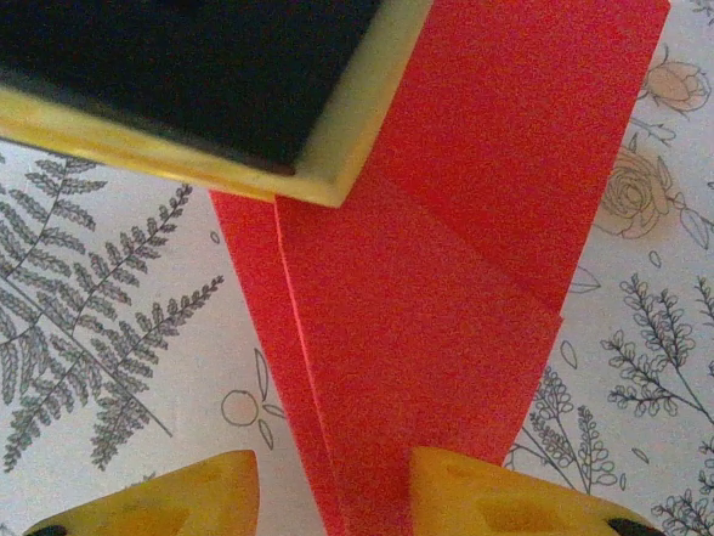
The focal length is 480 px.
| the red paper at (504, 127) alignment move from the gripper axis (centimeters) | right by 4.4 / up by 5.9 |
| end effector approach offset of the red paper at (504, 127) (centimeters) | 5.7 |
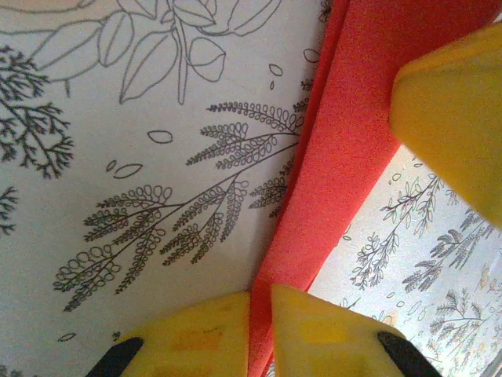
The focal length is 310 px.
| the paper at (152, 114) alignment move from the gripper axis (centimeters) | left by 2.4 / up by 5.7 |
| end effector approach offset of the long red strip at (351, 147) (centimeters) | 1.9 |
